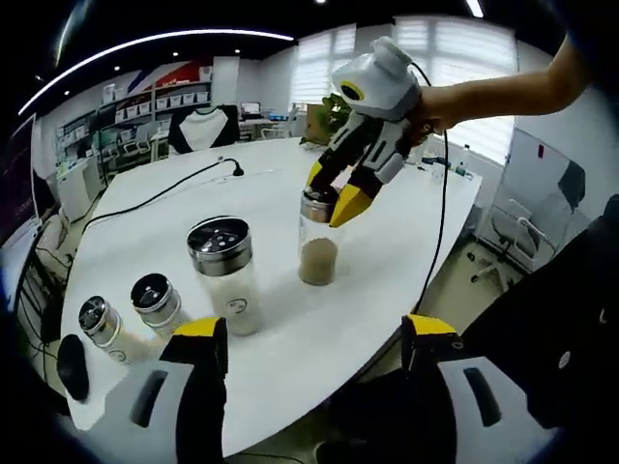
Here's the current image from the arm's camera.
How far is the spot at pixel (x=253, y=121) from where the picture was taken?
roughly 277.5 cm
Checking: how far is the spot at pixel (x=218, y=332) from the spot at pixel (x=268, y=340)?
roughly 12.7 cm
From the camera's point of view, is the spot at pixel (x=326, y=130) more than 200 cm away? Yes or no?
no
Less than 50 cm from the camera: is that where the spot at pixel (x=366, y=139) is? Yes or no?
yes
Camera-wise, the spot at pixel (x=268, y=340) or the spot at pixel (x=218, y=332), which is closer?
the spot at pixel (x=218, y=332)
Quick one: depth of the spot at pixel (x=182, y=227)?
roughly 34.9 cm
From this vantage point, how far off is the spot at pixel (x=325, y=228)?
roughly 22.3 cm
